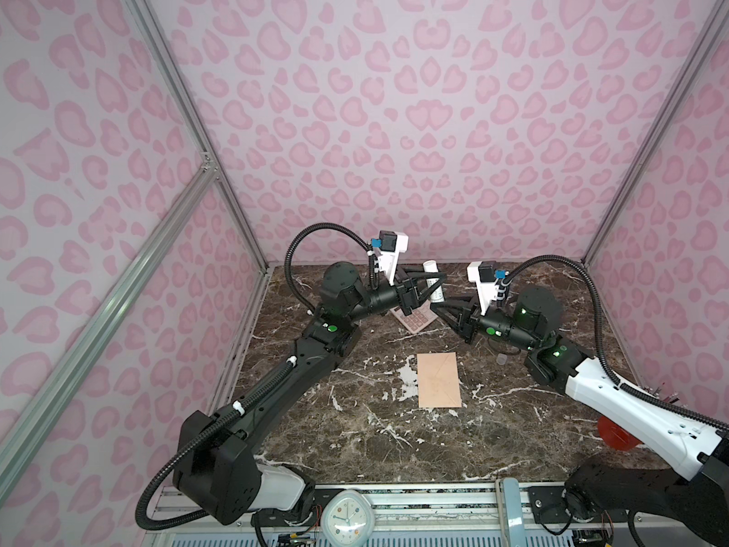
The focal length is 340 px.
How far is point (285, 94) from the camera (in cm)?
85.3
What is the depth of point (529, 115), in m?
0.887
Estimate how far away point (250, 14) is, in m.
0.733
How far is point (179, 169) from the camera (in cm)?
84.8
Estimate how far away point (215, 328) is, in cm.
100.3
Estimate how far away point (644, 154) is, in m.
0.935
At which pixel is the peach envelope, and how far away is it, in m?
(439, 381), 0.935 m
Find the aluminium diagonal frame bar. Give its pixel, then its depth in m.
(59, 389), 0.513 m
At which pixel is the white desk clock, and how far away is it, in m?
(347, 517), 0.708 m
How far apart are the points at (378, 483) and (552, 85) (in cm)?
104.0
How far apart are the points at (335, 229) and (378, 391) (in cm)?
51.8
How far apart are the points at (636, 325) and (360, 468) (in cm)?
89.4
